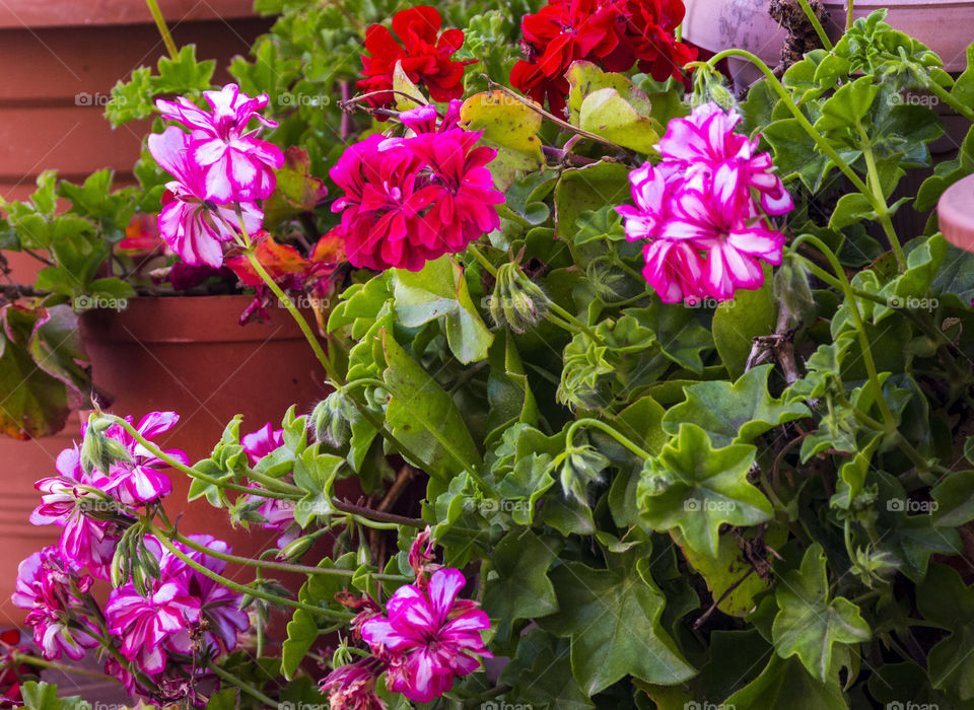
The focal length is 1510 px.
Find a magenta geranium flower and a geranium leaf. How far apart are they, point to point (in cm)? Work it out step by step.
Magenta geranium flower: pixel (705, 209), depth ≈ 61.0 cm
Geranium leaf: pixel (614, 627), depth ≈ 69.4 cm
Offset in the image plane ≈ 18.6 cm
Depth offset = 69.4 - 61.0 = 8.4 cm
Total distance = √(offset in the image plane² + depth offset²) = √(18.6² + 8.4²) = 20.4 cm
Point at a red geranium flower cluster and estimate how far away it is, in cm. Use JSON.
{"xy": [416, 192], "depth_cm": 66.9}
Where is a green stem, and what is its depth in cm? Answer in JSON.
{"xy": [275, 565], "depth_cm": 72.0}
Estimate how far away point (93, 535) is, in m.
0.770
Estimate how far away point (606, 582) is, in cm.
70.9
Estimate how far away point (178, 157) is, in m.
0.716
